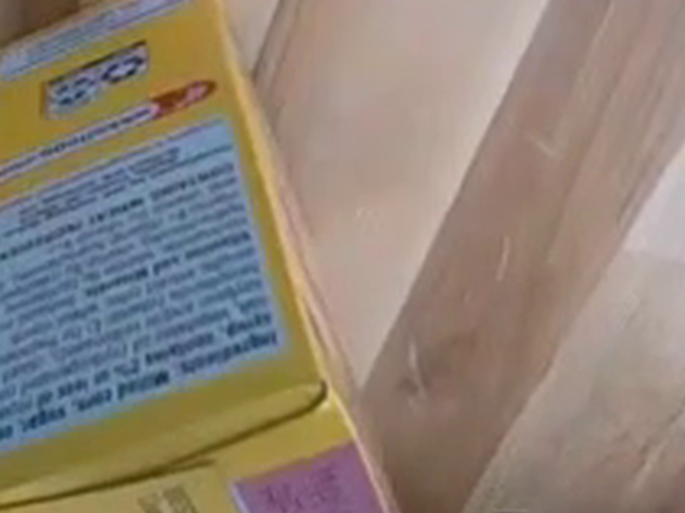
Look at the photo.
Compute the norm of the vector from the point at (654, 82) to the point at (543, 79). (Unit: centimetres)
Looks like 2.4 cm.
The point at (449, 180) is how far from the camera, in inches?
Looks like 9.0 in.
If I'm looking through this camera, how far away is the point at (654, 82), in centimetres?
23.2 cm from the camera.
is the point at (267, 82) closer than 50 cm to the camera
Yes
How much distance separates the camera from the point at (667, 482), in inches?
Estimated at 11.8 in.
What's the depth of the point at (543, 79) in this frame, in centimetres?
The depth is 22.4 cm.
